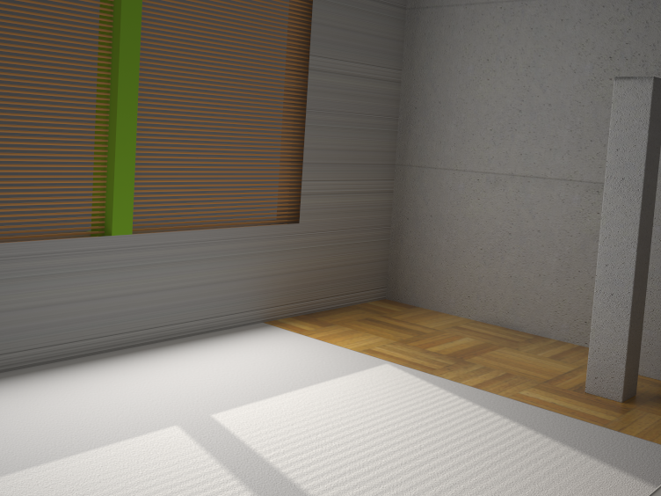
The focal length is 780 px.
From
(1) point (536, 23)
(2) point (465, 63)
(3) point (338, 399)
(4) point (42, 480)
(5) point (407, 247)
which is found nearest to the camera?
(4) point (42, 480)

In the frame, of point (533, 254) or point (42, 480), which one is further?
point (533, 254)

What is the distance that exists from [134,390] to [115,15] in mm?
2005

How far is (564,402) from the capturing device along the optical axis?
13.6ft

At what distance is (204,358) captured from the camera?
4.41m

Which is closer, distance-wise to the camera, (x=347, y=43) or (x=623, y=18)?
(x=623, y=18)

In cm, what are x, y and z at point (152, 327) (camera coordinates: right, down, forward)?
(-105, 47, 460)

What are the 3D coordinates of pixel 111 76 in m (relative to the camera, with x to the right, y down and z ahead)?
(-1.21, -0.95, 4.20)

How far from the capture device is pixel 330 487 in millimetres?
2956

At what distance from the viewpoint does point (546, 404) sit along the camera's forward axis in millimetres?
4087

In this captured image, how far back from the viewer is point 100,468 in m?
2.95

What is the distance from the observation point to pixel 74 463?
2.98 metres

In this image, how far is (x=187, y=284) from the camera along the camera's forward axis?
475cm

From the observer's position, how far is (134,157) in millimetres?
4315

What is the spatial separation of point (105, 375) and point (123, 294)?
1.89 feet

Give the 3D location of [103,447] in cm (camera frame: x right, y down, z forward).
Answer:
(-91, 80, 314)

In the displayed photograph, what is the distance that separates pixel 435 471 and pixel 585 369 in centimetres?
194

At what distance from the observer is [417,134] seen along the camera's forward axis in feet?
19.8

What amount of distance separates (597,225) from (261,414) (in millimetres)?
2734

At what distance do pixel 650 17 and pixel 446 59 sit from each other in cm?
147

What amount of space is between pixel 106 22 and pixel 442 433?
9.13 ft

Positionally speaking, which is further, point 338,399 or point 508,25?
point 508,25

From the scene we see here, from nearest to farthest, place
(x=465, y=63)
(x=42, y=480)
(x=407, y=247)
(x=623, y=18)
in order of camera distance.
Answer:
1. (x=42, y=480)
2. (x=623, y=18)
3. (x=465, y=63)
4. (x=407, y=247)
